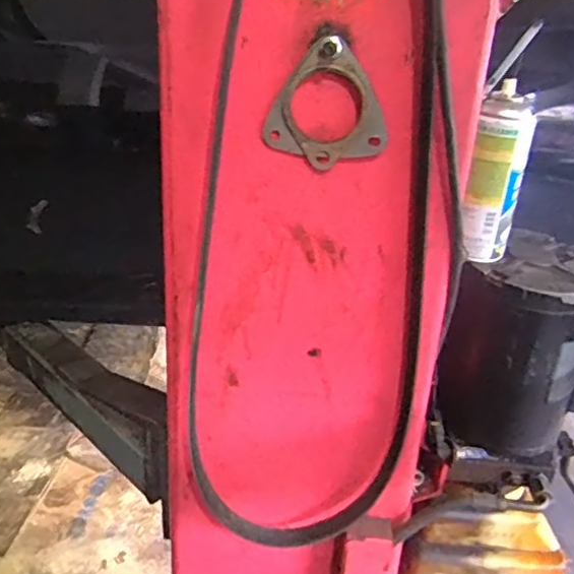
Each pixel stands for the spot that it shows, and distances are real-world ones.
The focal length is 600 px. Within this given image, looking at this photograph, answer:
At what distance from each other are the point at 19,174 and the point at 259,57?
1.205m

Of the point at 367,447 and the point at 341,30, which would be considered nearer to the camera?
the point at 341,30

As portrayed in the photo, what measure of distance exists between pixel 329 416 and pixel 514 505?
23.7 cm

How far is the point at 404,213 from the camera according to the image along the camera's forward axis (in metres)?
0.551

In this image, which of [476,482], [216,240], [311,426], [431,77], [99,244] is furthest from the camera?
[99,244]

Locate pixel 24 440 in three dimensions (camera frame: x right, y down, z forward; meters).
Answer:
(-1.015, 0.589, 2.366)

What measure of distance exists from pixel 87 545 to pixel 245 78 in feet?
6.261

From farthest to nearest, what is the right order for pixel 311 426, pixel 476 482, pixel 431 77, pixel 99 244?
pixel 99 244, pixel 476 482, pixel 311 426, pixel 431 77

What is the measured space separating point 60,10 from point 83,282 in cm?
69.8

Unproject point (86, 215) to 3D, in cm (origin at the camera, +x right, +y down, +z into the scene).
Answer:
(-53.5, -19.1, 158.0)

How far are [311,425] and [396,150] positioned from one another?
1.047 feet

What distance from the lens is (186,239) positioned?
57.1cm

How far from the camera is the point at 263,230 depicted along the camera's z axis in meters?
0.569

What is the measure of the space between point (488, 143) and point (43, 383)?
1.188m

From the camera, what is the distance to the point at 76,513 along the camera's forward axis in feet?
6.927

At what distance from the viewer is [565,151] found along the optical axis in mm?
1971

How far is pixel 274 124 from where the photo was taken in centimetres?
51.5

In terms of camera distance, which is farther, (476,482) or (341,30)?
(476,482)

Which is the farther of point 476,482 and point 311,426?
point 476,482

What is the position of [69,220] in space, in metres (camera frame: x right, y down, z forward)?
(-0.580, -0.177, 1.577)

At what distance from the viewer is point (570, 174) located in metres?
2.061

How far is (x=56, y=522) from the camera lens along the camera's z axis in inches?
81.55

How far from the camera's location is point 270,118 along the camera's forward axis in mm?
514
